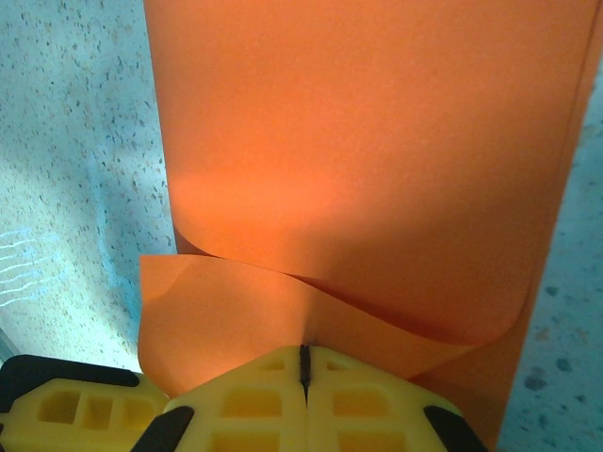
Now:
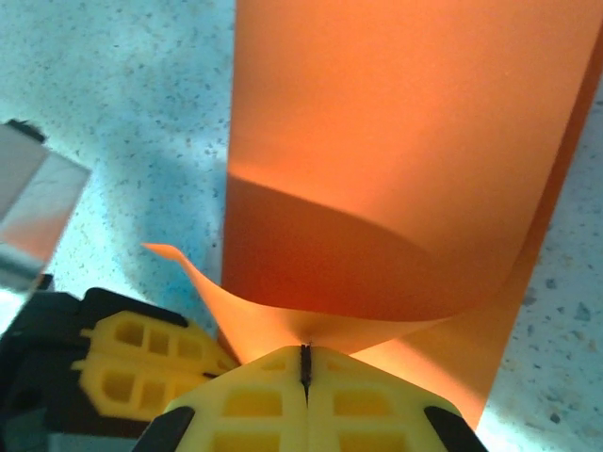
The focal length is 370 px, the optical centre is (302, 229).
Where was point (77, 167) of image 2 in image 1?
moved
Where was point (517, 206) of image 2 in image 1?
[507, 265]
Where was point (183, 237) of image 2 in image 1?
hidden
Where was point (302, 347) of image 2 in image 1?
on the gripper
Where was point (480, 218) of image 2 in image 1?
[460, 279]
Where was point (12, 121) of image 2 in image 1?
out of view
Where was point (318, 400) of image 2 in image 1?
on the gripper
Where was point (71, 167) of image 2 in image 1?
moved
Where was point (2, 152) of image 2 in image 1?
out of view
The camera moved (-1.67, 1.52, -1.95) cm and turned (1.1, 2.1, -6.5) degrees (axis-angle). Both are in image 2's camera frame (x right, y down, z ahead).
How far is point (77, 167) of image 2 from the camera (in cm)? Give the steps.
In image 1: it moved, so can't triangulate
Depth by eye: about 8.9 cm
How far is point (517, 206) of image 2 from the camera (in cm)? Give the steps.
In image 1: (507, 265)
Lens distortion: small
Corrected for the turn = (507, 265) rotated by (-1.1, -2.1, 6.5) degrees = (484, 293)
Disparity in y = 293 - 206 = 87 px
Pixels from centre = 293 - 229 = 64 px
Depth = (focal length * move down - pixels from centre * move ahead) / disparity = (370 * 1.52 - 64 * (-1.95)) / 87 = (562.4 - (-124.8)) / 87 = 687.2 / 87 = 7.9 cm
